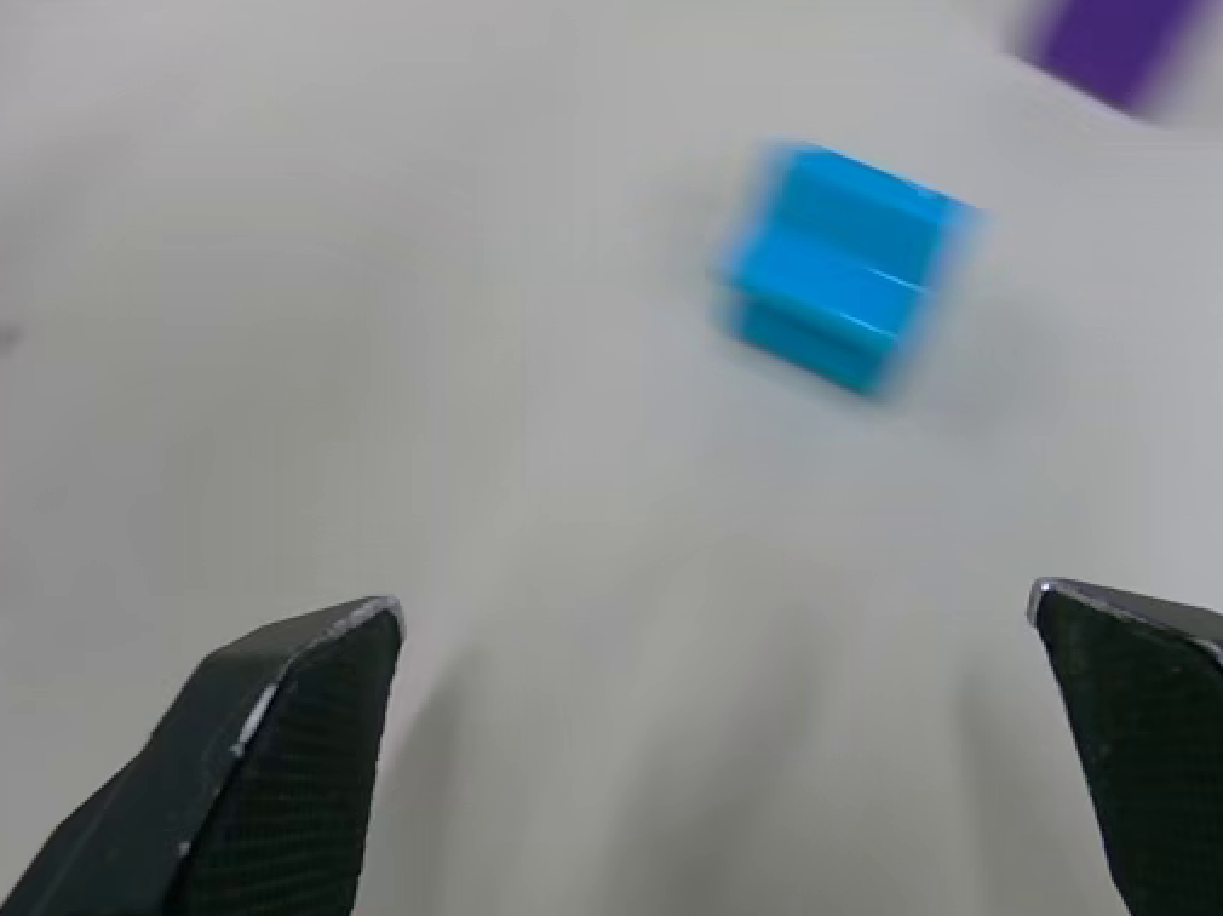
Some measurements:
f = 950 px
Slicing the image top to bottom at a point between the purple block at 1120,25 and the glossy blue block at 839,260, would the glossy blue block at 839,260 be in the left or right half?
Left
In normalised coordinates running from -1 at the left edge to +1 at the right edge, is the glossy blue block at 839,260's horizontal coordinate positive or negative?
Positive
